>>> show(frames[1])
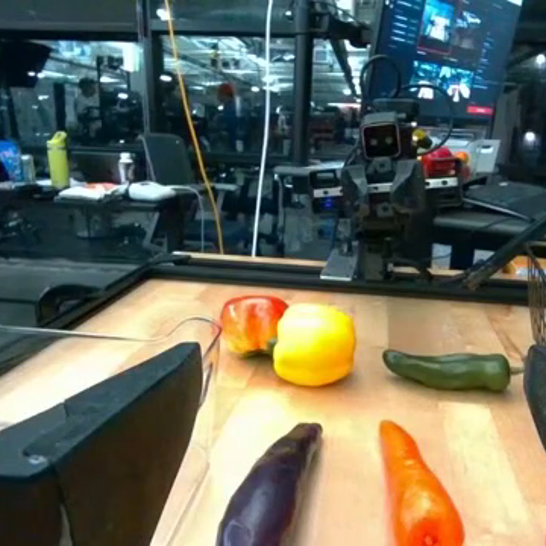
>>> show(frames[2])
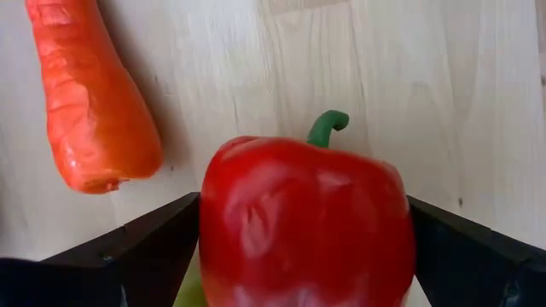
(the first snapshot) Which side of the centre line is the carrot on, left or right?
right
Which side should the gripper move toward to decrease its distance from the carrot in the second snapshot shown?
left
